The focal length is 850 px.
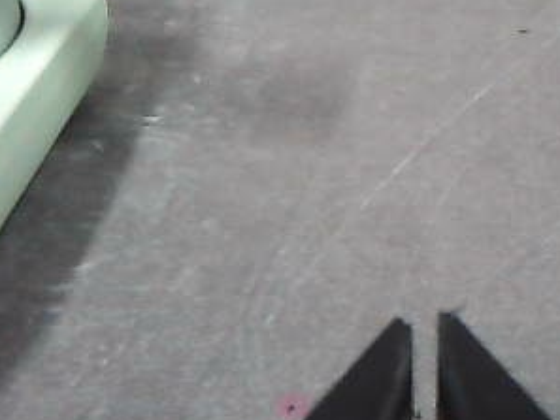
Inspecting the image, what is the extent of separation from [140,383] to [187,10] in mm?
260

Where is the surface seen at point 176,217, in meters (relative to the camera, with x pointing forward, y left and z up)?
(0.333, 0.038, -0.002)

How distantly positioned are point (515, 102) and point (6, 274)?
8.64 inches

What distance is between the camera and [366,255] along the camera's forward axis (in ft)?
1.005

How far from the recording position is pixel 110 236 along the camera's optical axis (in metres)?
0.328

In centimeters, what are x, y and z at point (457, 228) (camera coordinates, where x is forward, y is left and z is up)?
(31.2, -6.5, -0.7)

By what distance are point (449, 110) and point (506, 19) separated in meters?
0.097

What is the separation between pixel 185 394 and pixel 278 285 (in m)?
0.050

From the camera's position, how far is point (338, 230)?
31.8 centimetres

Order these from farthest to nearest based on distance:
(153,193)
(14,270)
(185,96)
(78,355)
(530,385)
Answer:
(185,96) > (153,193) > (14,270) > (78,355) > (530,385)

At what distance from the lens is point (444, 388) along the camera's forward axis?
0.102 metres

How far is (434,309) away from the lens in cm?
28.2

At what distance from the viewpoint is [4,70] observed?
1.044ft

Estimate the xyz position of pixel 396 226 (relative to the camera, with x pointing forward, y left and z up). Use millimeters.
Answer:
(317, -43, -7)

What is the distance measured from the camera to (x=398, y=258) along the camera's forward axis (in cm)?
30.3

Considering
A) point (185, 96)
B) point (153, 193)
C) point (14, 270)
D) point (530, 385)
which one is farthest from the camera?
point (185, 96)

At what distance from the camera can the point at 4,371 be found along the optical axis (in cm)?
28.2

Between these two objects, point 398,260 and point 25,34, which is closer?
point 398,260

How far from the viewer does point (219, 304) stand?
0.295 metres

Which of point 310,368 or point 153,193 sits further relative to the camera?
point 153,193

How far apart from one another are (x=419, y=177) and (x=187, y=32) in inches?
6.83

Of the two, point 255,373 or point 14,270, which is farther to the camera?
point 14,270

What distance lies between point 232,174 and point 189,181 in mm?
17
